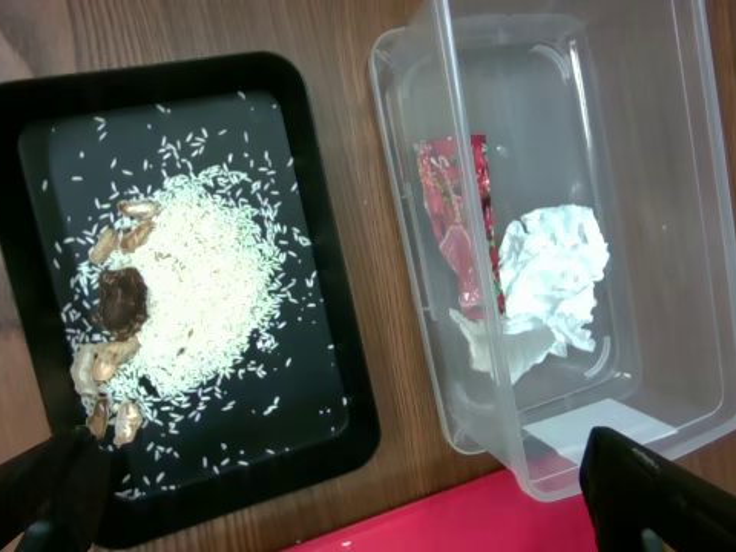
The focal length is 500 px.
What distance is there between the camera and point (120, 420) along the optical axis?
311 mm

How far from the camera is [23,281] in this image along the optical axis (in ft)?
0.923

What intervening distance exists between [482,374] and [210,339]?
0.183 metres

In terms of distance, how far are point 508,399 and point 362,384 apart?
0.357ft

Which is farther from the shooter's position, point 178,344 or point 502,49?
point 502,49

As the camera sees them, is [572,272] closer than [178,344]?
No

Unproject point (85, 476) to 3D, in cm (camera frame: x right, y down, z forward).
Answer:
(-5.1, 3.6, 8.6)

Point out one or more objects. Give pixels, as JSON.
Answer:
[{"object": "clear tub", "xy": [712, 307]}]

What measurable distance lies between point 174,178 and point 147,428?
0.164 meters

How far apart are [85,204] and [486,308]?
0.253 meters

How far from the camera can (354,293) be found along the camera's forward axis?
1.190ft

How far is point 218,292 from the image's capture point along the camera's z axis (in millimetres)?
328

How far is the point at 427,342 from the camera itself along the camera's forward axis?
1.248 feet

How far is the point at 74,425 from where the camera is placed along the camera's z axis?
0.982 ft

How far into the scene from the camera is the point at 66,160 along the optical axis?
0.300 m

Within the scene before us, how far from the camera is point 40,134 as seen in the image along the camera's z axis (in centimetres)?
29.5

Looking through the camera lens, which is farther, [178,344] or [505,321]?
[505,321]

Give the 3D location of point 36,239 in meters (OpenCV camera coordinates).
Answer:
(-0.204, -0.022, 0.295)
